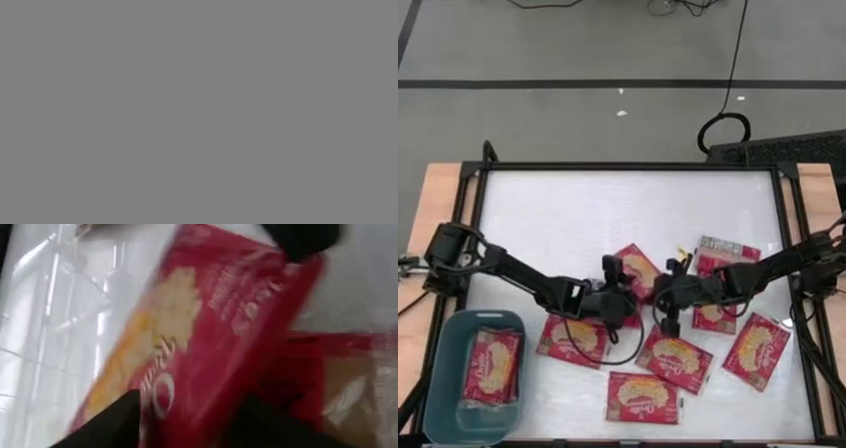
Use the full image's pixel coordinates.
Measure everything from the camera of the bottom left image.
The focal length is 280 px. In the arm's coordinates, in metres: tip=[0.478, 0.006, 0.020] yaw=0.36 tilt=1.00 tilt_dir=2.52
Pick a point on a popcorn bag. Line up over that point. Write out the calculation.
Popcorn bag: at (213, 343)
Spot straight below the gripper: (188, 404)
Gap right in the image ≈ 0.025 m
Gap up in the image ≈ 0.010 m
Image right, in the arm's axes = (cos(yaw), sin(yaw)) = (cos(0.36), sin(0.36)) = (0.936, 0.352)
Image up, in the arm's axes = (-sin(yaw), cos(yaw)) = (-0.352, 0.936)
Move = gap right × image right + gap up × image up = 0.025 × (0.936, 0.352) + 0.010 × (-0.352, 0.936) = (0.020, 0.018) m
New position = tip + move = (0.478, 0.006) + (0.020, 0.018) = (0.498, 0.024) m
Length of the move = √(0.020² + 0.018²) = 0.027 m
Lined up to begin with (within 0.02 m)? 0.027 ≥ 0.02, so no
